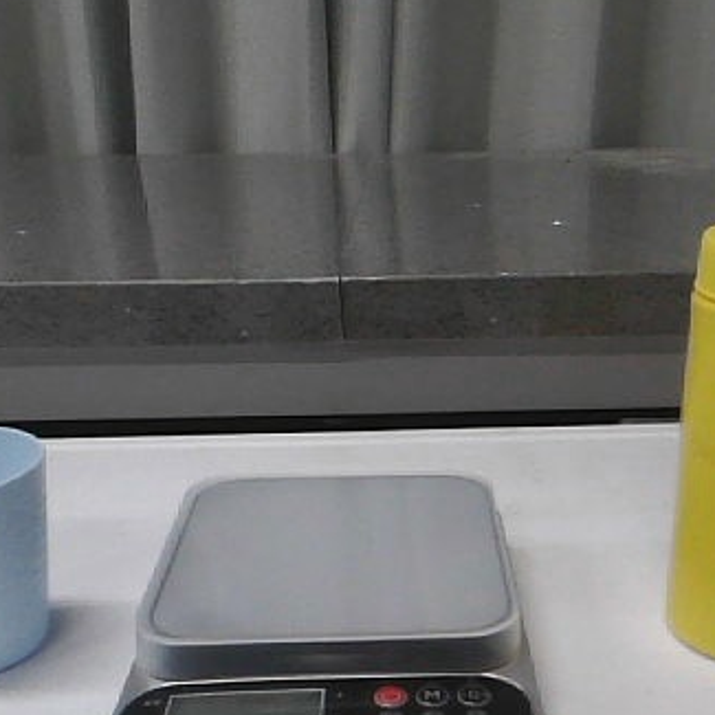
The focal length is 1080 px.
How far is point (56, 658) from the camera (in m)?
0.442
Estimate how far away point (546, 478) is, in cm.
60.4
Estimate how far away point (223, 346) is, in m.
0.644
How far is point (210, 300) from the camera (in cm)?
62.8
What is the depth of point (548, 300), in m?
0.633
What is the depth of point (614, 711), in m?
0.402
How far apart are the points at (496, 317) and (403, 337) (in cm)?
5.6
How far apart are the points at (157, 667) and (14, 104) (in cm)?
105.4
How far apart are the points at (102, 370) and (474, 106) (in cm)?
73.8
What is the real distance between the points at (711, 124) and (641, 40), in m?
0.130
